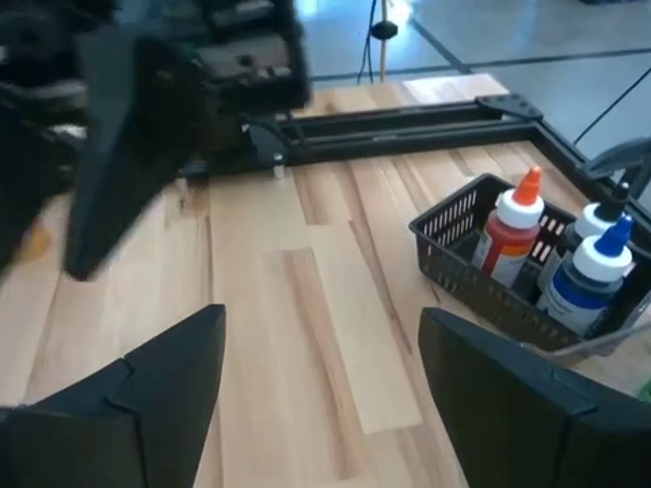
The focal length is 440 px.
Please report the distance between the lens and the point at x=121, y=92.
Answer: 5.5 inches.
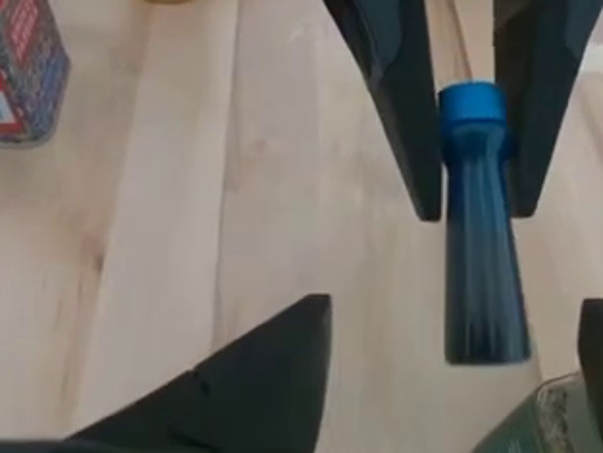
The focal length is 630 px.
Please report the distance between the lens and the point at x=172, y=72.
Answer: 13.6 inches.
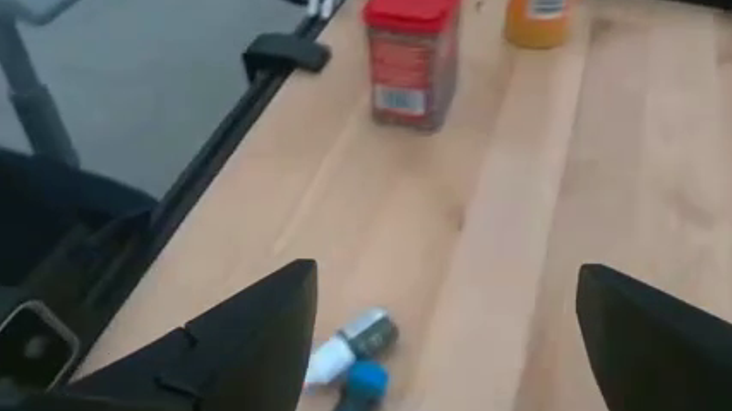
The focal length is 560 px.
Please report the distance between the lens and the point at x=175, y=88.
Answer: 65.4 inches.
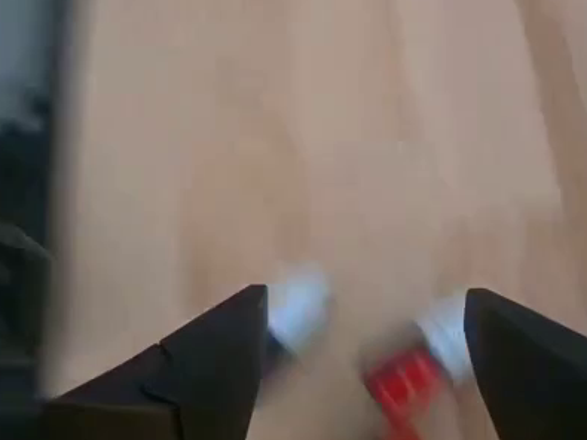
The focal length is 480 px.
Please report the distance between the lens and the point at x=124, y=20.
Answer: 9.3 inches.
